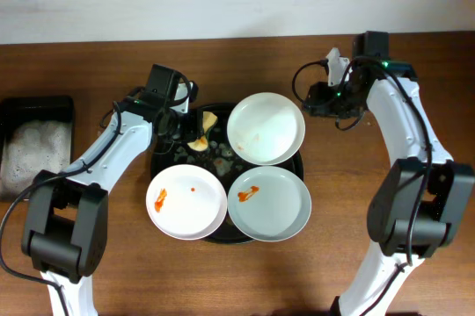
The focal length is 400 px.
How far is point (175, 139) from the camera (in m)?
0.82
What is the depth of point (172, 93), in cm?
73.8
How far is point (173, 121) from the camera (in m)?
0.77
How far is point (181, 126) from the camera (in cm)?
79.4
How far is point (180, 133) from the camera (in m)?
0.80
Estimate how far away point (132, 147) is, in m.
0.60
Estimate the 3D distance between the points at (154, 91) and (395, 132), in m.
0.39
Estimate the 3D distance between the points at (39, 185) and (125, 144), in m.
0.14
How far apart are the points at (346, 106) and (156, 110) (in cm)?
37.5
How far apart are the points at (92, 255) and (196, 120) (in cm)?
37.7
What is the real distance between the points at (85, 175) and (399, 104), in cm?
45.5
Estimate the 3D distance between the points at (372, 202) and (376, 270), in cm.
10.3
